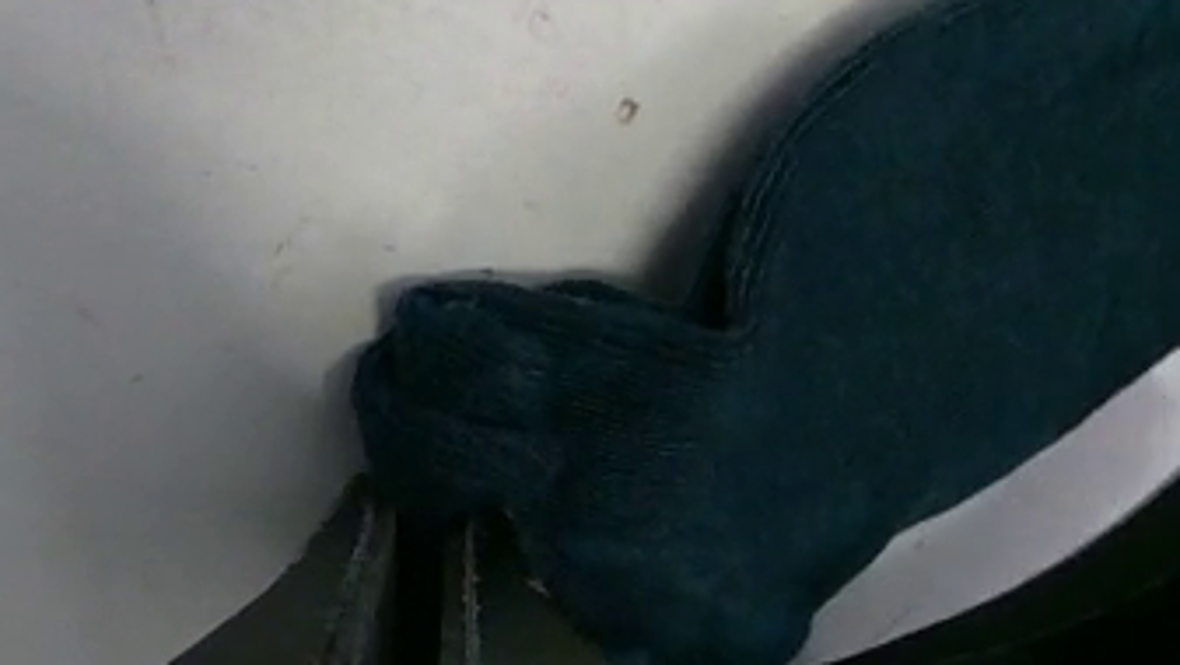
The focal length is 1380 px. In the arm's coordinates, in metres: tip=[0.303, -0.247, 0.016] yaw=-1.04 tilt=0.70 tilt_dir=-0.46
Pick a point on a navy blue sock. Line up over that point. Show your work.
Navy blue sock: at (1094, 155)
Going straight down, the gripper lands at: (395, 478)
Gap right in the image ≈ 0.094 m
Gap up in the image ≈ 0.024 m
Image right, in the arm's axes = (cos(yaw), sin(yaw)) = (cos(-1.04), sin(-1.04)) = (0.506, -0.862)
Image up, in the arm's axes = (-sin(yaw), cos(yaw)) = (0.862, 0.506)
Move = gap right · image right + gap up · image up = 0.094 · (0.506, -0.862) + 0.024 · (0.862, 0.506) = (0.068, -0.069) m
Target = tip + move = (0.303, -0.247) + (0.068, -0.069) = (0.371, -0.316) m
Length of the move = √(0.068² + (-0.069)²) = 0.097 m
Lined up to begin with (within 0.02 m)? 0.097 ≥ 0.02, so no
